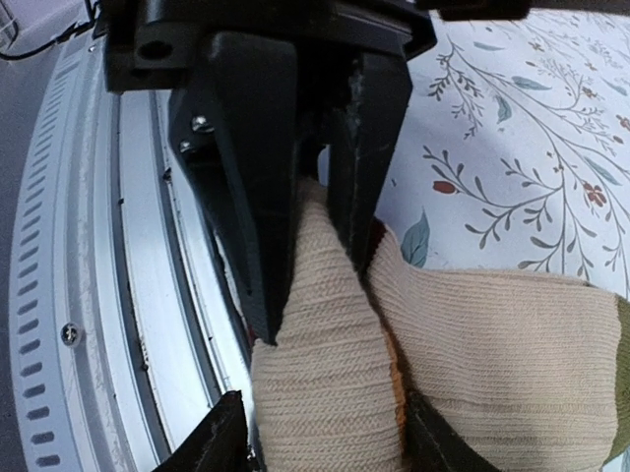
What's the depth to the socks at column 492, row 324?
10.4 centimetres
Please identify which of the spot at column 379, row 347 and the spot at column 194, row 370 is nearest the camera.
the spot at column 379, row 347
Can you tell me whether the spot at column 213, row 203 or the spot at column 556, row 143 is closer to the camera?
the spot at column 213, row 203
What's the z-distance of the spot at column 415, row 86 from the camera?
17.6 centimetres
